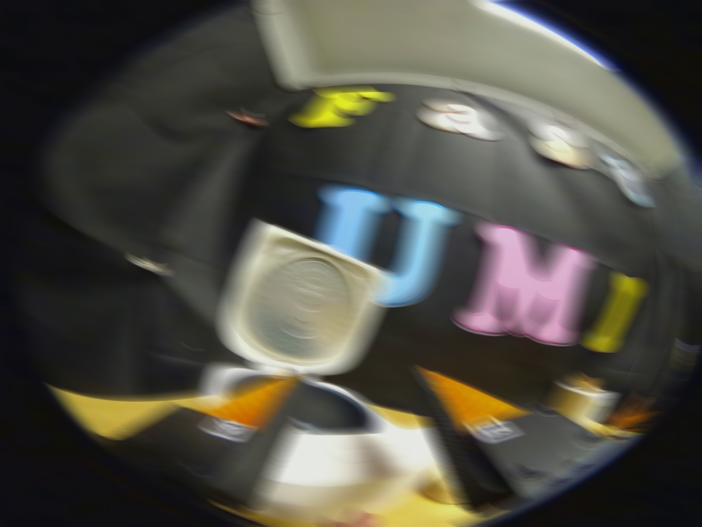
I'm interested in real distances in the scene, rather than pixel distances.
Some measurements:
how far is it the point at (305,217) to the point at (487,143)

64.9 cm

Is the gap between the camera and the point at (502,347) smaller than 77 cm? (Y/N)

Y

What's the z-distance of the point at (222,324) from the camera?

65.9 cm

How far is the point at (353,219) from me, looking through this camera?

60.5 cm

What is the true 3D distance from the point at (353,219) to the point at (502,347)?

55.1 cm

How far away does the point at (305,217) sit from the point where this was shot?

64.7 cm

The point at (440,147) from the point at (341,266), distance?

55.2 cm

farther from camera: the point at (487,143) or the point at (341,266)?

the point at (487,143)

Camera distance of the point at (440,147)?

60.8 cm

